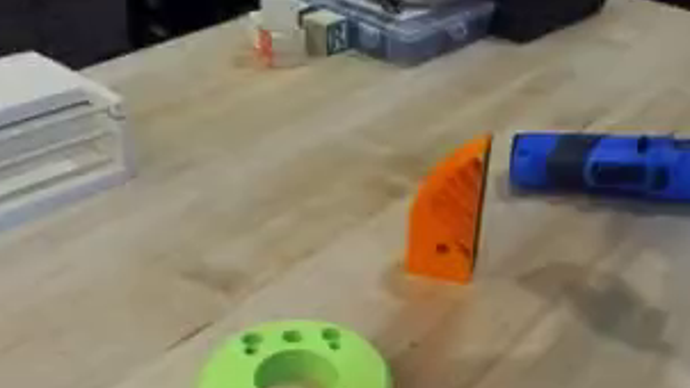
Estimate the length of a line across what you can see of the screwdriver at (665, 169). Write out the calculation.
True size ≈ 4.4 cm
Opposite edges: (664, 202), (668, 136)
Size in pixels = √((668 − 664)² + (202 − 136)²) = 66 px
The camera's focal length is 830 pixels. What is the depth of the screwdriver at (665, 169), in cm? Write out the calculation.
Distance from the camera = focal length × true size / size in pixels = 830 × 4.4 / 66 = 55.3 cm
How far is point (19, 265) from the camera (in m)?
0.463
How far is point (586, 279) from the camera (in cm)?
49.7
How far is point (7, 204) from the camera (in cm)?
49.4
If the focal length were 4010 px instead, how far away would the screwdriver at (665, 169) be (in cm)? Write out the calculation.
Distance from the camera = focal length × true size / size in pixels = 4010 × 4.4 / 66 = 267.3 cm
